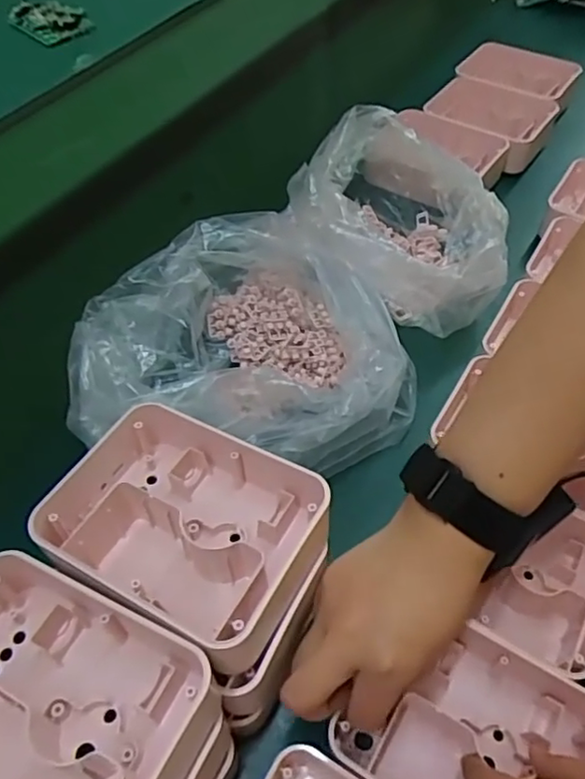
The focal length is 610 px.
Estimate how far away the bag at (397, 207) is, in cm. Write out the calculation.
Edges: (325, 137), (492, 301)
True size ≈ 21.0 cm
Size in pixels = √((492 - 325)² + (301 - 137)²) = 234 px
Depth = focal length · true size / size in pixels = 610 · 21.0 / 234 = 54.7 cm
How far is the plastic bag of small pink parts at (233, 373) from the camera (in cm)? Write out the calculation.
Edges: (66, 369), (415, 369)
True size ≈ 27.2 cm
Size in pixels = 415 - 66 = 349 px
Depth = focal length · true size / size in pixels = 610 · 27.2 / 349 = 47.5 cm
